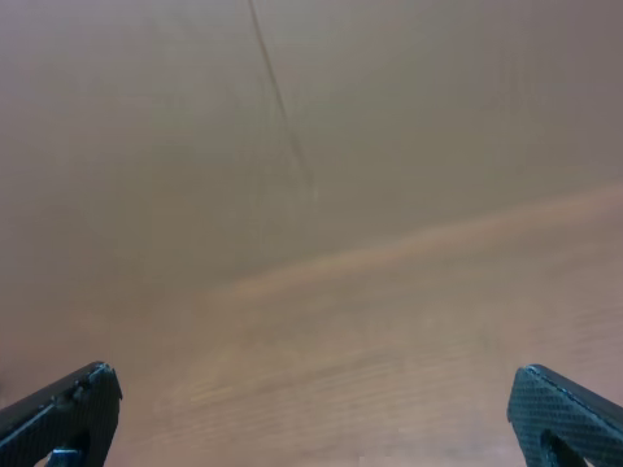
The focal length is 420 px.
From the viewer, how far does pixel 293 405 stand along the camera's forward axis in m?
0.386

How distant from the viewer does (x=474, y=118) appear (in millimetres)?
554

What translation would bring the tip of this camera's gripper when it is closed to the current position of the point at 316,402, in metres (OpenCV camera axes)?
(0.004, 0.118, 0.285)

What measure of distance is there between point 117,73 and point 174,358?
0.393 metres

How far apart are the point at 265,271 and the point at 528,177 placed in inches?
16.30

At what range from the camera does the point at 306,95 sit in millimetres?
566

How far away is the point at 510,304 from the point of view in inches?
16.17

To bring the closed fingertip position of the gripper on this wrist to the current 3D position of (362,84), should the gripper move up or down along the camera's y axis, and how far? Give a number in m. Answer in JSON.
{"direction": "up", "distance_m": 0.230}

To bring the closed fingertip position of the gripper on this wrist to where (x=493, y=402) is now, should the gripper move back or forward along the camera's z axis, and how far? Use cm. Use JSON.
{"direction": "forward", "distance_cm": 22.1}

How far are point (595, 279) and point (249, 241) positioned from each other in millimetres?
458

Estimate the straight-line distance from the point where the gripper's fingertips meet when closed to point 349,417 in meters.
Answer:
0.284

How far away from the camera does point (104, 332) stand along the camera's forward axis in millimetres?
677

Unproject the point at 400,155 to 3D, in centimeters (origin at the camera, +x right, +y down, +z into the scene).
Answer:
(12.4, -10.9, 58.5)

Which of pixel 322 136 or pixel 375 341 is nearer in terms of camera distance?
pixel 375 341

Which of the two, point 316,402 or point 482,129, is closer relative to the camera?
point 316,402

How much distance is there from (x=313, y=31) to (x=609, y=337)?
45.9 cm

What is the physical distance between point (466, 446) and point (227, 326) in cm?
35.0

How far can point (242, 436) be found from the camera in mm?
372

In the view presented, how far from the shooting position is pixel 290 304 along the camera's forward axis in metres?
0.562

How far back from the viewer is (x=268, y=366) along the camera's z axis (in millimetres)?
452

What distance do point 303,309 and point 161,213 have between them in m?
0.287

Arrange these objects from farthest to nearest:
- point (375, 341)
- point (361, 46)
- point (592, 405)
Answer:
point (361, 46), point (375, 341), point (592, 405)

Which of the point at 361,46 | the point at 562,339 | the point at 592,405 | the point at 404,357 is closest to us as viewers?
the point at 592,405

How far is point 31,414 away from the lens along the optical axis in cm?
6.8

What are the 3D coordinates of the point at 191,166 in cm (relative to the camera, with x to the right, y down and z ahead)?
(-17.8, -9.9, 62.4)

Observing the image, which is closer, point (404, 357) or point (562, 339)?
point (562, 339)

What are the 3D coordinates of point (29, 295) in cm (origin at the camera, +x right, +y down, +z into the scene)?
(-51.5, 11.3, 76.6)
